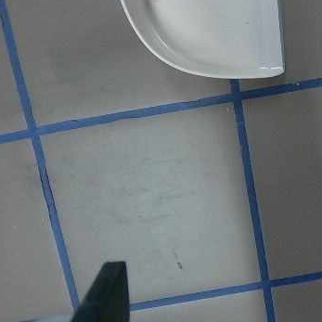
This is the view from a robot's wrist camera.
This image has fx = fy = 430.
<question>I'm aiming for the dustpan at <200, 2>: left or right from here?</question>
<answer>Left.</answer>
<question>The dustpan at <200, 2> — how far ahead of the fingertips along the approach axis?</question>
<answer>0.350m.</answer>
